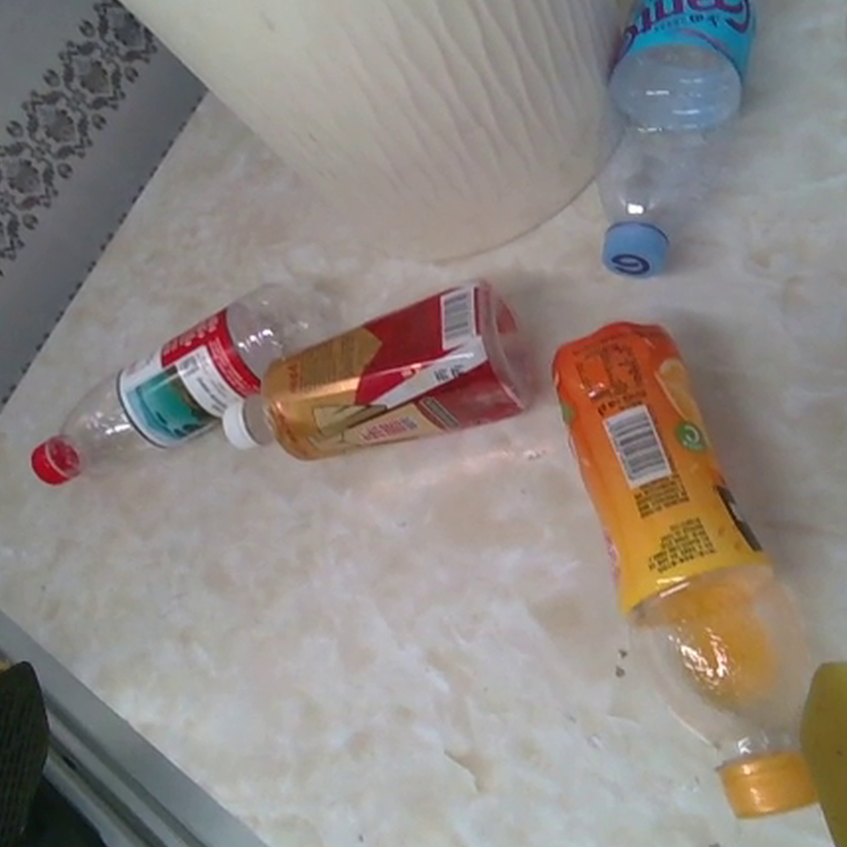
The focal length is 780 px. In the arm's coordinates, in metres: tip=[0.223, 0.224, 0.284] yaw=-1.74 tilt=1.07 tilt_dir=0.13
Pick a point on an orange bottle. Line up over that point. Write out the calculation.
Orange bottle: pixel (656, 461)
Going straight down, the gripper lands at: (733, 810)
Offset right in the picture ≈ -0.002 m
Offset up in the picture ≈ 0.128 m
Picture right, in the arm's axes = (cos(yaw), sin(yaw)) = (cos(-1.74), sin(-1.74)) = (-0.168, -0.986)
Picture up, in the arm's axes = (-sin(yaw), cos(yaw)) = (0.986, -0.168)
Move = offset right × picture right + offset up × picture up = -0.002 × (-0.168, -0.986) + 0.128 × (0.986, -0.168) = (0.127, -0.020) m
Target = tip + move = (0.223, 0.224) + (0.127, -0.020) = (0.350, 0.204) m
Length of the move = √(0.127² + (-0.020)²) = 0.129 m
Lined up to begin with (within 0.02 m)? 0.129 ≥ 0.02, so no
